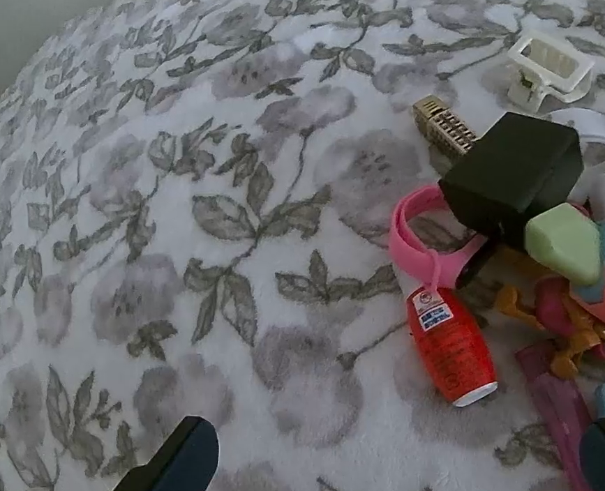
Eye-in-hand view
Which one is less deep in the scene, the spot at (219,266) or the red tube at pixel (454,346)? The red tube at pixel (454,346) is in front.
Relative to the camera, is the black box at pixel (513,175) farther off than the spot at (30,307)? No
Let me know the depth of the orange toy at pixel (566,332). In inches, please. I'd say 5.3 in.
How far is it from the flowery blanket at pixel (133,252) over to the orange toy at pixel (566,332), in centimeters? About 23.1 cm apart.
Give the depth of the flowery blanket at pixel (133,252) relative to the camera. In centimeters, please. Somewhere near 24.6 cm.
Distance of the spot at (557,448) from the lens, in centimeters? Roughly 12.1 cm from the viewpoint.
